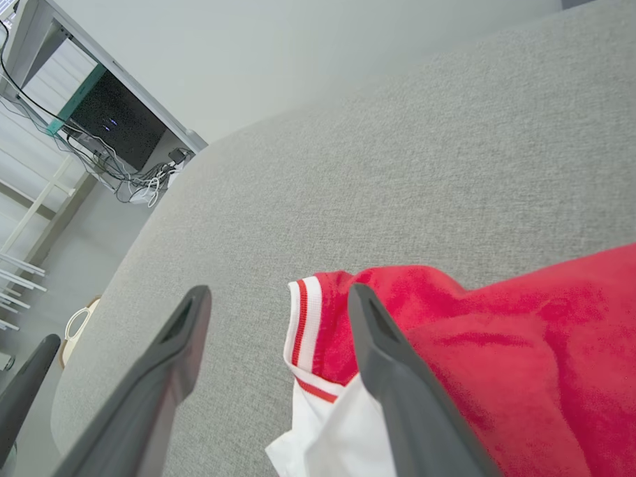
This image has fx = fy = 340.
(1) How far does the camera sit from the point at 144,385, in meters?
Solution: 0.066 meters
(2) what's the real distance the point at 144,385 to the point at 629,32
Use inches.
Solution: 12.7 inches
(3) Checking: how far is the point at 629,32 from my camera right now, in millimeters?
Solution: 233 millimeters
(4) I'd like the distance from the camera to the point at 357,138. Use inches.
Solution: 13.1 inches
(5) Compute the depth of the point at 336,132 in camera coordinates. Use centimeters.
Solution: 36.5 centimeters
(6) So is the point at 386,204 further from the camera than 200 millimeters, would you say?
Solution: yes
